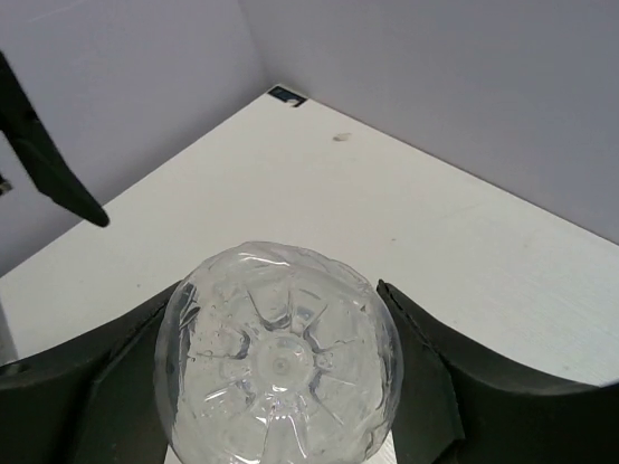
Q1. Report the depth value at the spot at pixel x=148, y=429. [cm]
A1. 10.4

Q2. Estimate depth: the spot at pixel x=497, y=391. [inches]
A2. 2.4

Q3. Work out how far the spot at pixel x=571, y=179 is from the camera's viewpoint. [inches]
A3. 21.1

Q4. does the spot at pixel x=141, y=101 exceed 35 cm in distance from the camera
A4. Yes.

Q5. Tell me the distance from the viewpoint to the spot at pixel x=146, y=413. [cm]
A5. 10.3

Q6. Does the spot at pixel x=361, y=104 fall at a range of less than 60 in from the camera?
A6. Yes.

